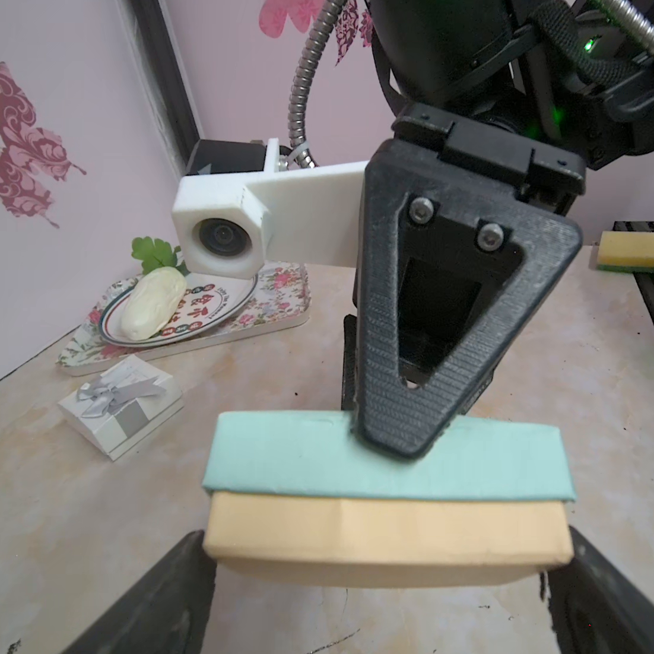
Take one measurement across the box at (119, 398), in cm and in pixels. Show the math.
Physical span ~ 7.1 cm
Opposite edges: (101, 374), (147, 434)
Span in the image = sqrt((147 - 101)**2 + (434 - 374)**2) = 76 px
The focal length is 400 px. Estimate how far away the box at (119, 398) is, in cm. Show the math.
Distance = focal length * physical span / span in the image = 400 * 7.1 / 76 = 37.4 cm
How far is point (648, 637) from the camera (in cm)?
6.2
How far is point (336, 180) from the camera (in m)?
0.14
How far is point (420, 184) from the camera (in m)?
0.11
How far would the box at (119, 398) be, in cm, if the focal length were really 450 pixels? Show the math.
Distance = focal length * physical span / span in the image = 450 * 7.1 / 76 = 42.0 cm
